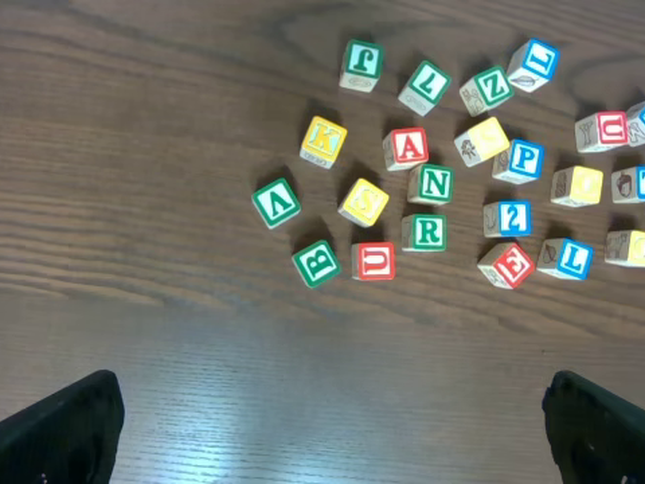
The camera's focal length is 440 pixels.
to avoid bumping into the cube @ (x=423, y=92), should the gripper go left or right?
left
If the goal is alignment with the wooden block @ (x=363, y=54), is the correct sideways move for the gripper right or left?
right
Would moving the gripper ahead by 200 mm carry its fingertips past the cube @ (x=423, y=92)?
no
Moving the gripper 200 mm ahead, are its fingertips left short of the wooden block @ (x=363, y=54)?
yes
